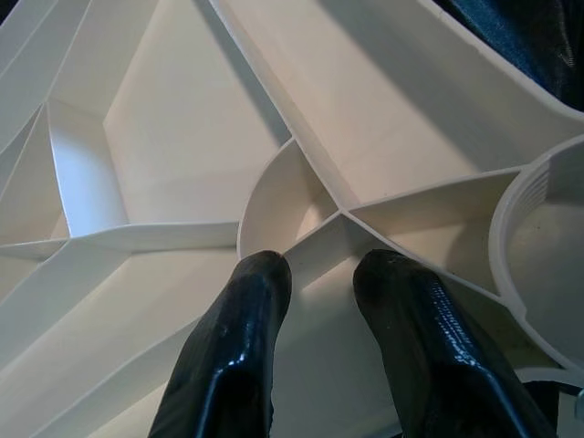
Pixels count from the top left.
Prompt: For this image, determine the depth of the surface at column 355, row 164. No need to be exact. Spell it out.
Response: thirteen centimetres

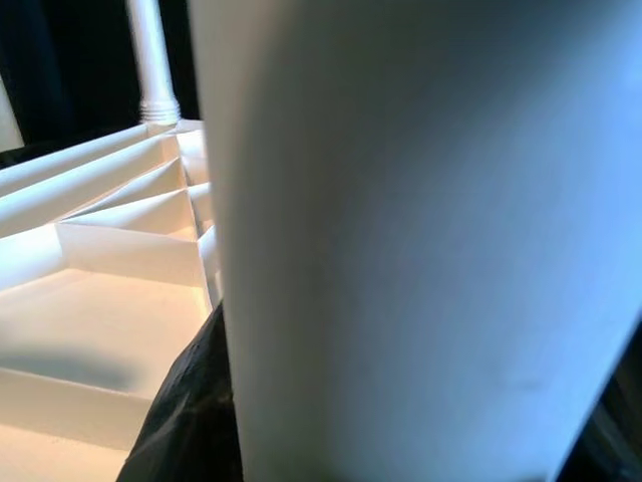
Prompt: For this image, determine the depth of the surface at column 637, row 427. No need to be exact. Spell it out.
Response: six centimetres

